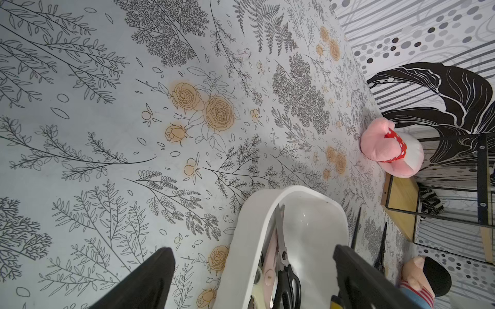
**Based on this wrist cam shot, is the black scissors near (286, 295) left of where the TCP is now? (yes/no)**
no

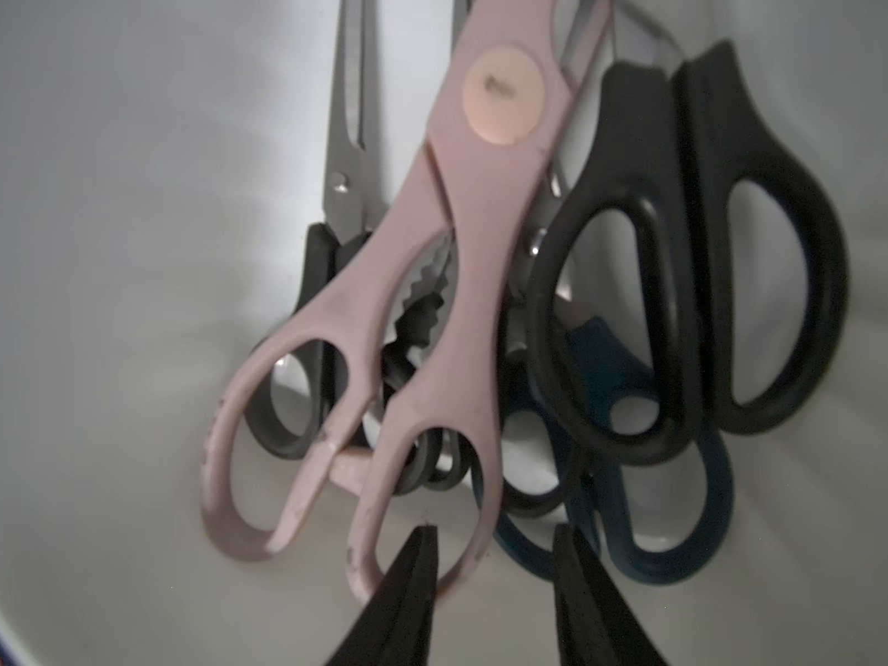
**Based on this wrist cam shot, is the scissors near (684, 142) left of where the TCP is now? (yes/no)**
no

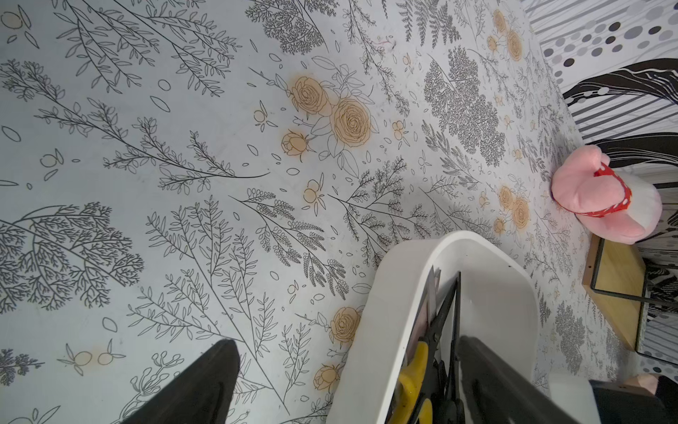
**Based on this wrist cam shot, is the scissors near (429, 402) left of where the TCP is now? (yes/no)**
no

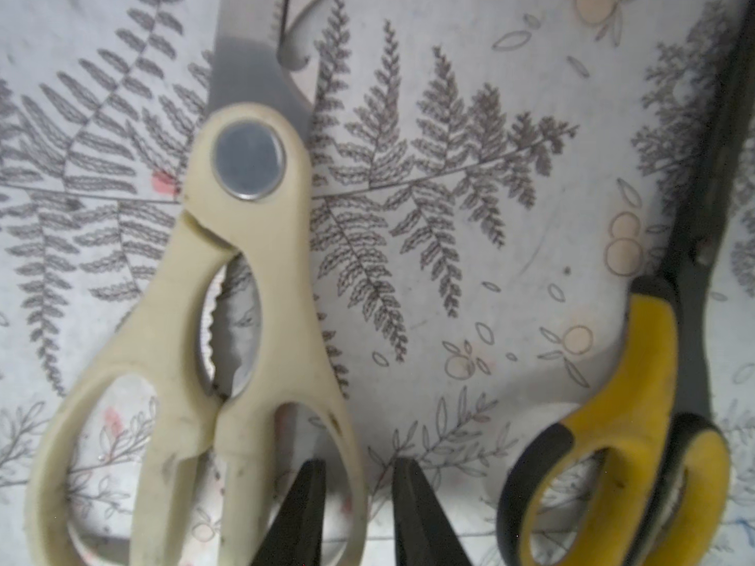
**Based on this wrist cam shot, is the scissors near (645, 418) left of where the TCP is now? (yes/no)**
no

